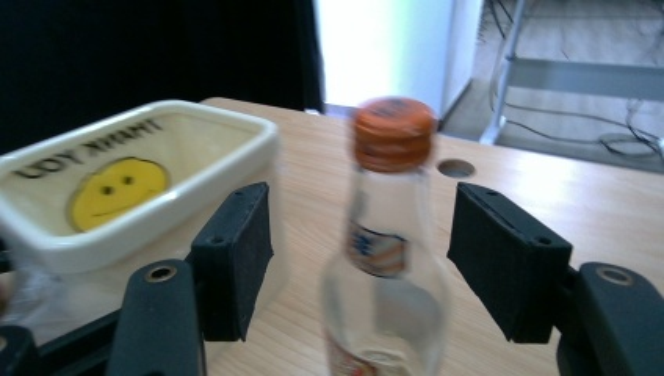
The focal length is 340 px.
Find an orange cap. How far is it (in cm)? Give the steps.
Location: (393, 124)
Edges: (354, 134), (429, 134)
Apparent size = 429 - 354 = 75 px
Physical size ≈ 2.4 cm
Depth = focal length · physical size / apparent size = 340 · 2.4 / 75 = 10.9 cm
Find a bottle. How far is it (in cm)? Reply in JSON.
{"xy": [384, 284], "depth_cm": 13.0}
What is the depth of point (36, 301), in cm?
20.6
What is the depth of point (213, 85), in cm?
155.8
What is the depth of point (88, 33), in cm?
112.6
